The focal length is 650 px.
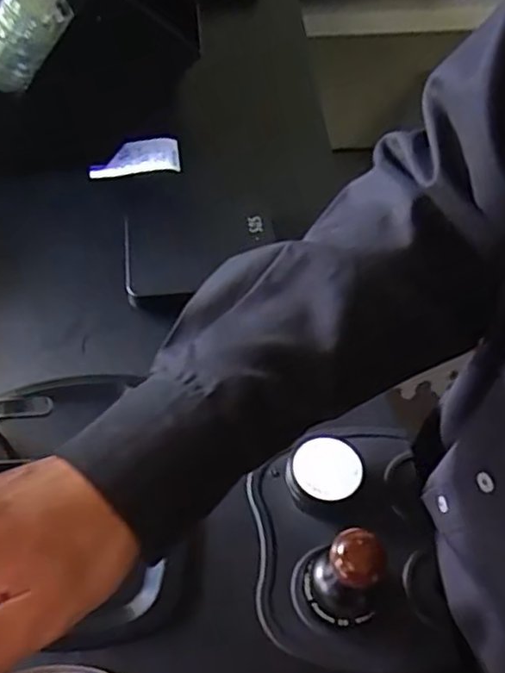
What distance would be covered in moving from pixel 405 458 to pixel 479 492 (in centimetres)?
18.7

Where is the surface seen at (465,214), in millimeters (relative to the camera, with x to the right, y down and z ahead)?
(111, -63, 357)

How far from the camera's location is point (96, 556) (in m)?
0.255

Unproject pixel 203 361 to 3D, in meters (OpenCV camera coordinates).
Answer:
(-0.024, 0.013, 0.314)

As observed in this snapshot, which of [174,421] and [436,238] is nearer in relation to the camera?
[174,421]

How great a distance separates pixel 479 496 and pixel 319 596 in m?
0.162

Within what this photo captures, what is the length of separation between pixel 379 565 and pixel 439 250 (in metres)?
0.211

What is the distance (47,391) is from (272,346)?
0.350 m

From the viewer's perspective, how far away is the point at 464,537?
441 mm

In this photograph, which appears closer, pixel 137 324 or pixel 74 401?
pixel 74 401

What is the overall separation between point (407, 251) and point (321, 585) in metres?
0.275

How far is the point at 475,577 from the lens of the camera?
43.4 centimetres

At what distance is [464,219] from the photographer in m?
0.360

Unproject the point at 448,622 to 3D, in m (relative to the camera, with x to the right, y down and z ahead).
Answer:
(0.151, 0.223, 0.498)

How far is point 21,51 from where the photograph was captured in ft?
2.141

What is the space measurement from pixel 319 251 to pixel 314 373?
0.069 metres

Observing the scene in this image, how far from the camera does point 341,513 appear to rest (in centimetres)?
54.0

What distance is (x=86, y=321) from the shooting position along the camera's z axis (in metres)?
0.672

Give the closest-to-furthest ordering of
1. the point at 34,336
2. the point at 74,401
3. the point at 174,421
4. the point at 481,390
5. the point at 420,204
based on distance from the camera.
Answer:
the point at 174,421 < the point at 420,204 < the point at 481,390 < the point at 74,401 < the point at 34,336

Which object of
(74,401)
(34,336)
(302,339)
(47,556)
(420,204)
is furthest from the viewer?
(34,336)

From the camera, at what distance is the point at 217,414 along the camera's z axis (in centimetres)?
29.3

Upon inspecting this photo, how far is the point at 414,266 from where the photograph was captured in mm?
351
